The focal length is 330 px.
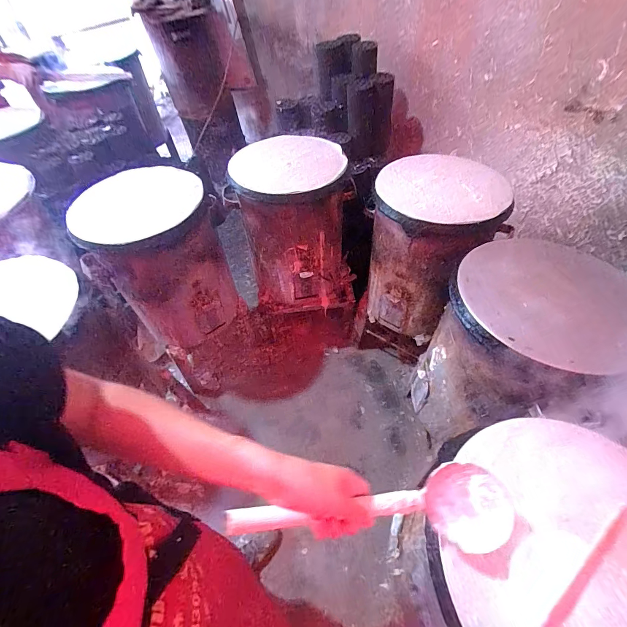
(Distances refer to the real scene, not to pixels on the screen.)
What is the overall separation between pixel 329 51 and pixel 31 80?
1355 mm

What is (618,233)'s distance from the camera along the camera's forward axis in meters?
1.192

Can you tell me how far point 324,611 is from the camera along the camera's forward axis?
1.011 metres

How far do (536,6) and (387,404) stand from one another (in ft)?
4.759

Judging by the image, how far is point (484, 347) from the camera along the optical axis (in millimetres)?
664

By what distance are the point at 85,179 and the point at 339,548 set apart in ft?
5.760

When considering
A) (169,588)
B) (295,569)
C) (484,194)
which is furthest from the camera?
(295,569)

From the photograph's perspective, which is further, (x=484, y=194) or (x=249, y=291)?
(x=249, y=291)

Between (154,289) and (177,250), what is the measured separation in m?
0.171

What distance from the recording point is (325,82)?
54.70 inches

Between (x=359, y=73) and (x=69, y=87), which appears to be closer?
(x=359, y=73)

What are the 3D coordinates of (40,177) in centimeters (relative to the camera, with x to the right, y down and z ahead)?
(-114.4, -57.2, 139.6)

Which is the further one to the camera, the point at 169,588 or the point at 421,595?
the point at 421,595

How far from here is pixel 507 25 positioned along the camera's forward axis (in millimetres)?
1132

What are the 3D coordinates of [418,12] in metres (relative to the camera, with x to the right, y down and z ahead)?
(0.425, -1.215, 1.347)

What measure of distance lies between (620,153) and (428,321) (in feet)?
2.666

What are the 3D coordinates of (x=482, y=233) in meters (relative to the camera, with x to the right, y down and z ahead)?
(0.457, -0.217, 0.900)

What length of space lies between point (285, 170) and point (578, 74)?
98.0cm

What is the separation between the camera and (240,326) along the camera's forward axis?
1556 millimetres

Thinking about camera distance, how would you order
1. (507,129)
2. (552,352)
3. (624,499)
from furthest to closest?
(507,129) → (552,352) → (624,499)

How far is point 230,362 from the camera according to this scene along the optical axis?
1.539 meters

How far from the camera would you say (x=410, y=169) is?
1029mm

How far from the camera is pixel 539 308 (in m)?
0.696
